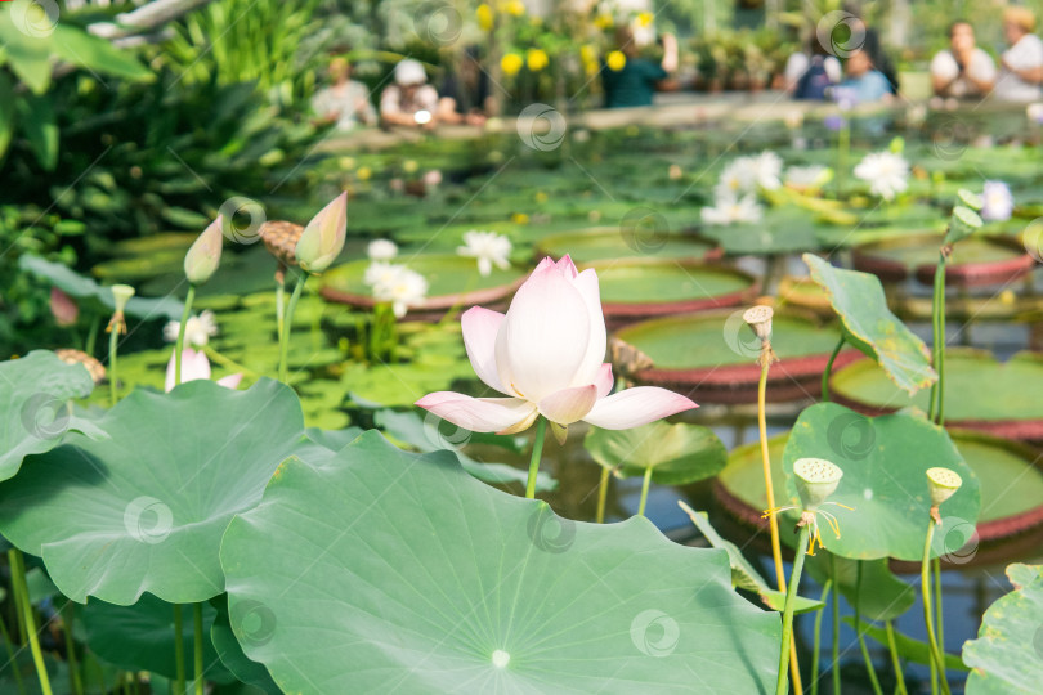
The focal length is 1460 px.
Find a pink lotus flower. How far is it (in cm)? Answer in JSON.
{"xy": [547, 362], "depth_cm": 131.1}
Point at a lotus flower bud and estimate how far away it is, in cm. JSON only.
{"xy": [323, 236], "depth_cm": 150.2}
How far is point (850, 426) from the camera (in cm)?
159.6
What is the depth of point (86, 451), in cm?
145.4
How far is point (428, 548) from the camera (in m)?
1.318
